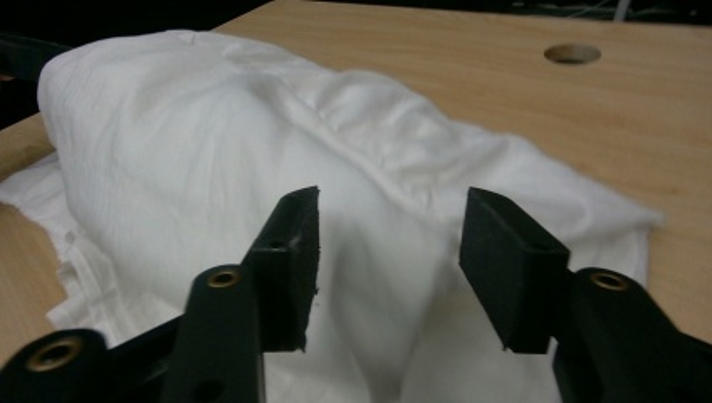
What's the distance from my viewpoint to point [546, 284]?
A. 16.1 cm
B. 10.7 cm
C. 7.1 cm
C
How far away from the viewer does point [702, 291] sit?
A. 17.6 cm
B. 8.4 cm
A
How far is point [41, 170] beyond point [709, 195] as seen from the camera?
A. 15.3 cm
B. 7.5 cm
A
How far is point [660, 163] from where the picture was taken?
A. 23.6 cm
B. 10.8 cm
A
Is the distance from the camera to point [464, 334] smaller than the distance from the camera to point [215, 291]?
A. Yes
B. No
B
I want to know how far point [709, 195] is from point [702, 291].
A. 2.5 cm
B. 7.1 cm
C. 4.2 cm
B
